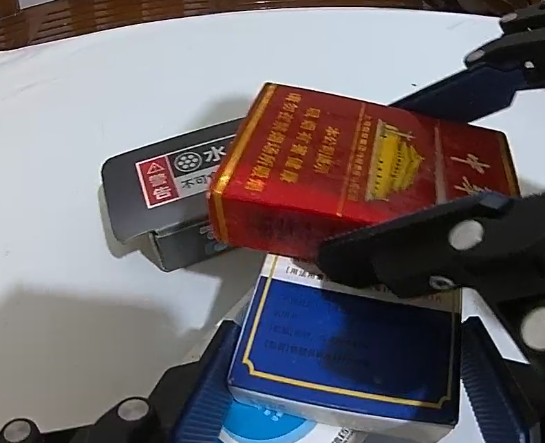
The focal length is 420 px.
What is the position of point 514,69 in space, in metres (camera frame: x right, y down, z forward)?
(0.074, -0.048, 0.110)

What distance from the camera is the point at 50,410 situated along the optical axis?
5.14 inches

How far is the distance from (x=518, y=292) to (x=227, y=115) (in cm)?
19.4

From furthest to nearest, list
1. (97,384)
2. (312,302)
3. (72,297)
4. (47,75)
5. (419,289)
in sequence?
(47,75), (72,297), (97,384), (312,302), (419,289)

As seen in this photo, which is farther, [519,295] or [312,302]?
[312,302]

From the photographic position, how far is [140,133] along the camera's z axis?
0.222 metres

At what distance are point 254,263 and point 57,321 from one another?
86 millimetres

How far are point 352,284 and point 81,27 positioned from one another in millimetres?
917

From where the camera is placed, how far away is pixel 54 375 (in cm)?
13.9

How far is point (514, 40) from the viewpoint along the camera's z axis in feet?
0.361

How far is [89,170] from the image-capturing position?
8.06 inches

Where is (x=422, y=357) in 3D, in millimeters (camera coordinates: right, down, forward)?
(38, 35, 100)

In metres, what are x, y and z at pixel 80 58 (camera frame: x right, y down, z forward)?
(-0.149, -0.118, 0.277)

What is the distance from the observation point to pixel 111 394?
0.137 metres

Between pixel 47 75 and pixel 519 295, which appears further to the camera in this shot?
pixel 47 75

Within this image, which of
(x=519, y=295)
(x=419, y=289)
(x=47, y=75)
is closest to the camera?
(x=519, y=295)

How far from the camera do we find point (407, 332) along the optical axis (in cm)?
10.4

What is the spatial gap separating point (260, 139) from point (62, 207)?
4.79 inches

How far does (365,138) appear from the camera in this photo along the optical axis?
12.4cm

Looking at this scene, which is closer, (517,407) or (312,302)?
(517,407)

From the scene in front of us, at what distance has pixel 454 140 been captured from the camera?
0.407 feet

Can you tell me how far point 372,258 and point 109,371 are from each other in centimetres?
10.6

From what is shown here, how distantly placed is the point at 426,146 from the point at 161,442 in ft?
0.355
